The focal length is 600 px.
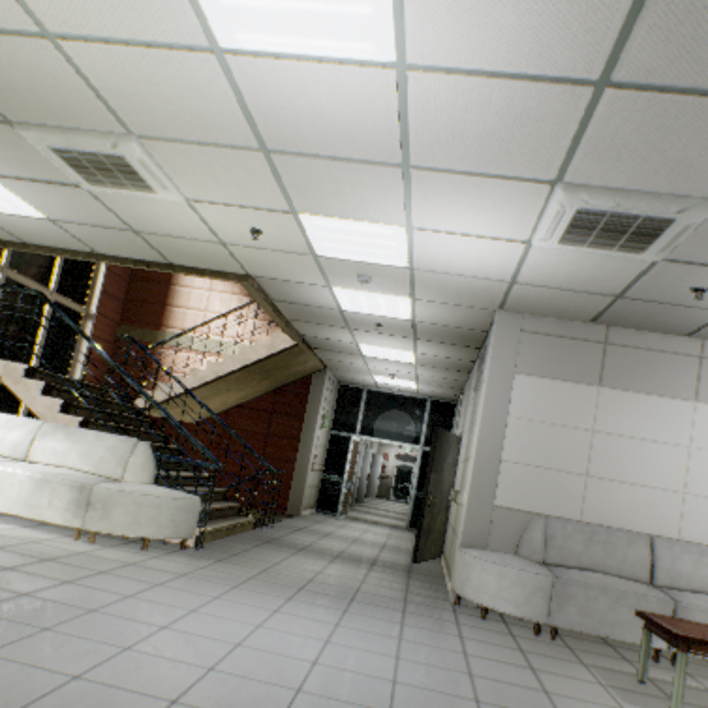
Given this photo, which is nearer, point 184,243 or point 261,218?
point 261,218

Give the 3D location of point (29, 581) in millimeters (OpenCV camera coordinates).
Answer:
(-2348, 1650, 4190)

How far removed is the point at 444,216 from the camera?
15.9 feet

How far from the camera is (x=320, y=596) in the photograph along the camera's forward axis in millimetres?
5436

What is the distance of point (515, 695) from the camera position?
3657mm

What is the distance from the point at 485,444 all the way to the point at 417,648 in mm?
2800

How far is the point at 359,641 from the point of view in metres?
4.22

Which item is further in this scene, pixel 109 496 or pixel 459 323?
pixel 459 323

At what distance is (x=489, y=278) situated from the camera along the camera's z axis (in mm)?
6054

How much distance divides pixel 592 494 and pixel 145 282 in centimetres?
1118

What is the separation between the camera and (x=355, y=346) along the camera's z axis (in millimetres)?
10427

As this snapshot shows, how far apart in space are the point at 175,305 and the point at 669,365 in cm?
1059

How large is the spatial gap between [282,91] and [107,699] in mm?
3321

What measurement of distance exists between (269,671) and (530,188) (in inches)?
137

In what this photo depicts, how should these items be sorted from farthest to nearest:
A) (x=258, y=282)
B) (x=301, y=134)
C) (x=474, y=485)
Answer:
1. (x=258, y=282)
2. (x=474, y=485)
3. (x=301, y=134)

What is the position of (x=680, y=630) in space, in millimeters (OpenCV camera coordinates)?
(2298, 1953, 4109)

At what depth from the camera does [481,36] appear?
293 centimetres

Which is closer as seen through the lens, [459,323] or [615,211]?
[615,211]

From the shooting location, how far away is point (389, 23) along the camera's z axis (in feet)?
9.69

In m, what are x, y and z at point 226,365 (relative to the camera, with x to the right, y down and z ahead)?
(-2.27, 0.24, 10.66)

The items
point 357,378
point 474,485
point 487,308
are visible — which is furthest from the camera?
point 357,378

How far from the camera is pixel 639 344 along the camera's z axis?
6.72m

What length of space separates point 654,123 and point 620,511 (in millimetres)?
4421
